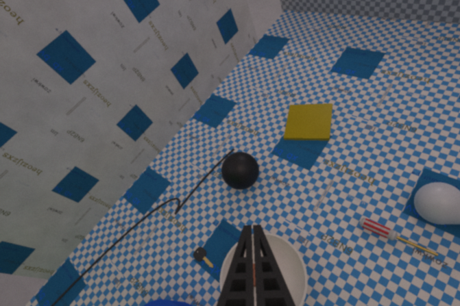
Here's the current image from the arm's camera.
How much further along its pointing direction must the tool tip go to reach the level of the ball? Reply in plain English. I'd say 25.2 centimeters.
how far forward along the gripper's axis is the key relative to the finger tips
Reply in plain English. The key is 19.6 centimeters ahead.
Straight-line distance, gripper fingertips to the tile seen at column 308, row 122? Reply in plain English. That's about 38.1 centimeters.
Is the key on the gripper's right or left side? Reply in plain English. Left for the key.
Need to align with the screwdriver: what's my horizontal and vertical correction? Reply in plain English. 19.0 centimeters right and 14.2 centimeters down should do it.
L/R offset to the ball from the tips? Reply in plain English. Around 1.2 centimeters left.
